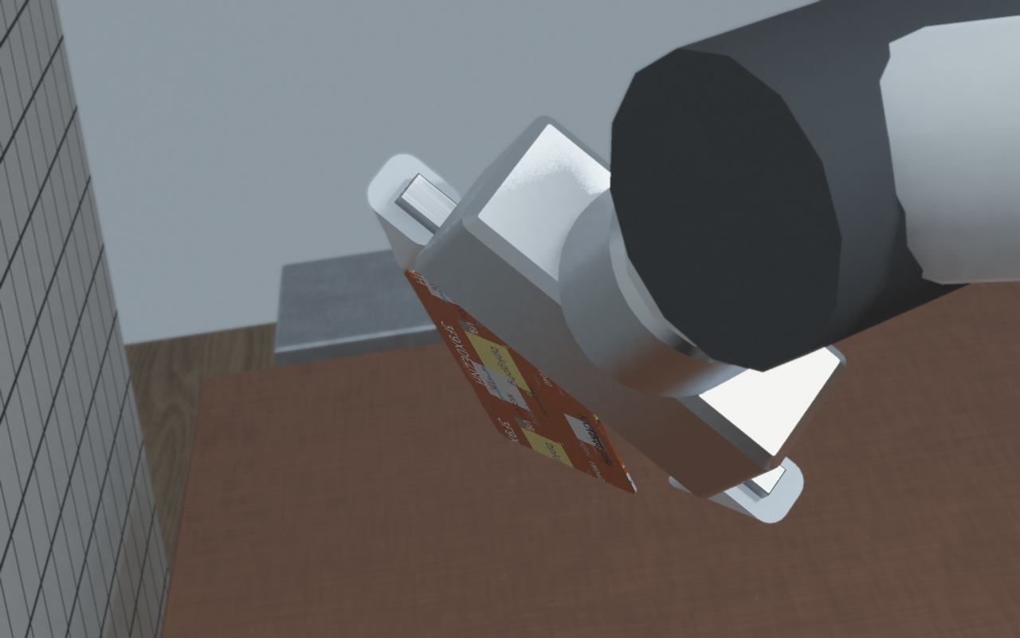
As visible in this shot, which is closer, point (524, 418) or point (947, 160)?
point (947, 160)

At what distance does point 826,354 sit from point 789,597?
1.968 ft

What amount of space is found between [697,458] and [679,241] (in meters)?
0.148

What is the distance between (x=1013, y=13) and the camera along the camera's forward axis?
0.539 m

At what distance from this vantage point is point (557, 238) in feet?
2.134

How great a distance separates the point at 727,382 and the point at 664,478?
2.488 feet

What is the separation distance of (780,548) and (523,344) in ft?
2.096

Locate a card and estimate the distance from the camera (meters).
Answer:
(522, 393), 0.774 meters

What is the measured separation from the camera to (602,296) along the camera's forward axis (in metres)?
0.617

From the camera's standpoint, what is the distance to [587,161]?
0.657m

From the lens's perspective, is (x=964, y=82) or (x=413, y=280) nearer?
(x=964, y=82)

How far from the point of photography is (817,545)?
130.0 cm

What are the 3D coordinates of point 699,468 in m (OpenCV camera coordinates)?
(0.049, 0.038, 0.682)

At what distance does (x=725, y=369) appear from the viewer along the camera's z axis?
615mm

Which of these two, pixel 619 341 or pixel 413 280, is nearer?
pixel 619 341

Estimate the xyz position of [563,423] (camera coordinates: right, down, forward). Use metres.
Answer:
(0.016, 0.031, 0.774)

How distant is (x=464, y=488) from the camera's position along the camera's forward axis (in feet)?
4.707

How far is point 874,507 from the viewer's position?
4.378 ft
